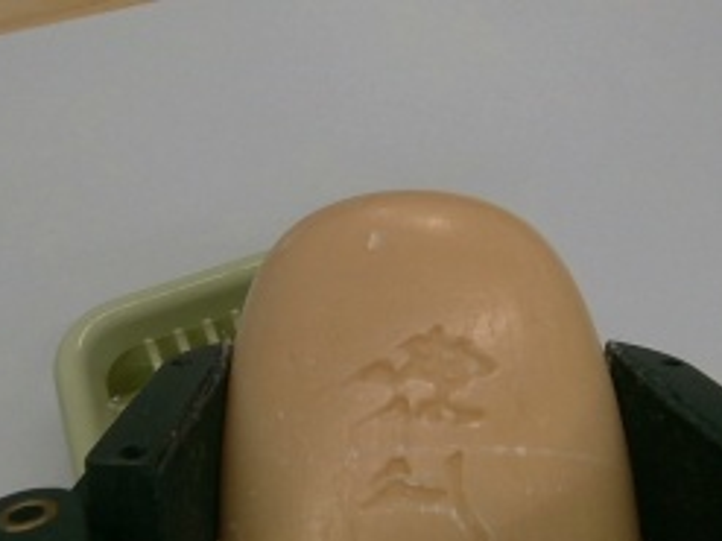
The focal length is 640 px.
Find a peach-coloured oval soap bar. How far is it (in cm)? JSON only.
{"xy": [431, 536], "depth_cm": 7.1}
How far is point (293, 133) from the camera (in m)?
0.26
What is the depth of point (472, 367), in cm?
8.0
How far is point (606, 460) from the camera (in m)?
0.08
